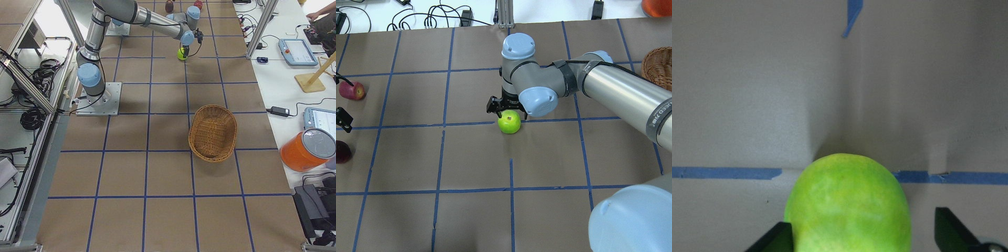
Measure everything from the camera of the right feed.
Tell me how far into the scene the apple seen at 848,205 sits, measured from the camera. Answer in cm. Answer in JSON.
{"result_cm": 12.4}
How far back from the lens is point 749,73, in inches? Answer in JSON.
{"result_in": 6.7}
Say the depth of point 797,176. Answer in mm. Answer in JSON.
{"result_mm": 187}
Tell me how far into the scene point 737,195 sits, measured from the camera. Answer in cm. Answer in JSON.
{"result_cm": 19.6}
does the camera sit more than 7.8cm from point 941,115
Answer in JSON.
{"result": true}
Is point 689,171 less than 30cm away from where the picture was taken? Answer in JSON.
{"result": true}
